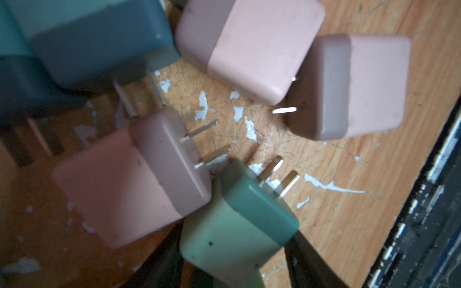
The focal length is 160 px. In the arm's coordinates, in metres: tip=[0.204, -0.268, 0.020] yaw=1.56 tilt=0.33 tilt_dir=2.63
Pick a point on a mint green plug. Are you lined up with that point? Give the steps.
Mint green plug: at (224, 239)
Where the gripper would land: (232, 225)
Gap right in the picture: about -0.008 m
Gap up in the picture: about 0.013 m, after correcting for the viewing angle (in raw pixels, the point is below the landing spot)
Picture right, in the arm's axes = (cos(yaw), sin(yaw)) = (cos(1.56), sin(1.56)) = (0.011, 1.000)
Picture up, in the arm's axes = (-sin(yaw), cos(yaw)) = (-1.000, 0.011)
Move = gap right * picture right + gap up * picture up = -0.008 * (0.011, 1.000) + 0.013 * (-1.000, 0.011) = (-0.013, -0.008) m
New position = tip + move = (0.204, -0.268) + (-0.013, -0.008) = (0.191, -0.276) m
Length of the move = sqrt((-0.013)^2 + (-0.008)^2) = 0.015 m
Lined up (within 0.02 m)? 0.015 < 0.02, so yes
